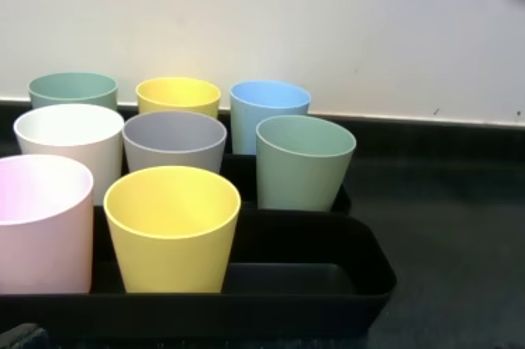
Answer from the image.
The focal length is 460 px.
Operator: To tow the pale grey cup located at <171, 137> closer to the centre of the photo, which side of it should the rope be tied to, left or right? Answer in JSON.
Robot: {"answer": "right"}
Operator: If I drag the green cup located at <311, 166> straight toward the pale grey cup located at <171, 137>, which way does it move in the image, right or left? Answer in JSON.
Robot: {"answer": "left"}
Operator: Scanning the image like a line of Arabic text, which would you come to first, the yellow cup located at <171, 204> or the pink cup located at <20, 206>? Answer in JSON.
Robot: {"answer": "the yellow cup"}
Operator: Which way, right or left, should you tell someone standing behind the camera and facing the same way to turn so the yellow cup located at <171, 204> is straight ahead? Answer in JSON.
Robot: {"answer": "left"}
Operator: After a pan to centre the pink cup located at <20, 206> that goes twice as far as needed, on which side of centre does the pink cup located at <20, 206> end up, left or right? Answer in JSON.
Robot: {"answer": "right"}
